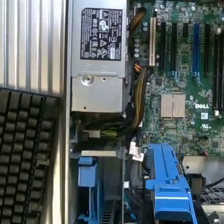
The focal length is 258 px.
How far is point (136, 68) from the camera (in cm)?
44.2
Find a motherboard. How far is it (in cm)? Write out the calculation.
Pixel: (223, 74)
Edge pixels: (217, 2), (217, 155)
Apparent size = 155 - 2 = 153 px
Actual size ≈ 28.9 cm
Distance from the camera = focal length * actual size / apparent size = 258 * 28.9 / 153 = 48.7 cm
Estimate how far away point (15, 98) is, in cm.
44.9
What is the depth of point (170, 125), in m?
0.48
